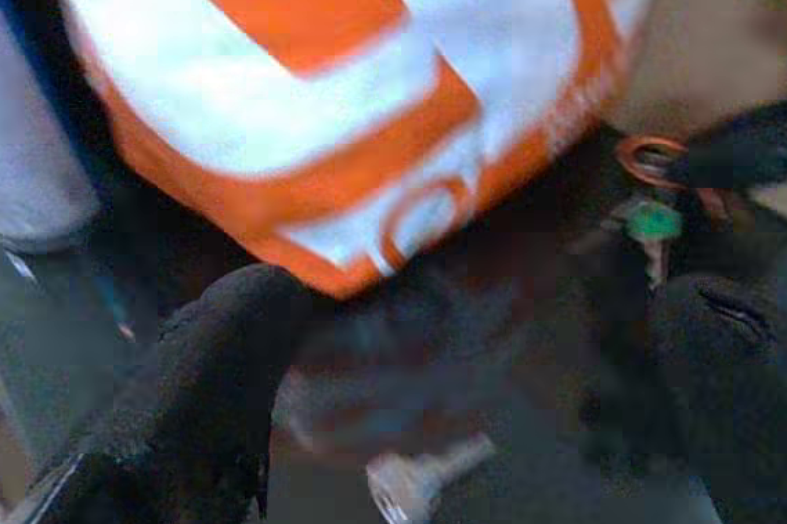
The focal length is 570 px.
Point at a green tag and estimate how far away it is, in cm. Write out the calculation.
Position in the image: (652, 220)
Opposite edges: (627, 221), (681, 221)
Apparent size = 681 - 627 = 54 px
Physical size ~ 3.1 cm
Distance = focal length * physical size / apparent size = 570 * 3.1 / 54 = 32.7 cm
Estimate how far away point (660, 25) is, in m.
0.356
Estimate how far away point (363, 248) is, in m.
0.283
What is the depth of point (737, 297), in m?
0.083
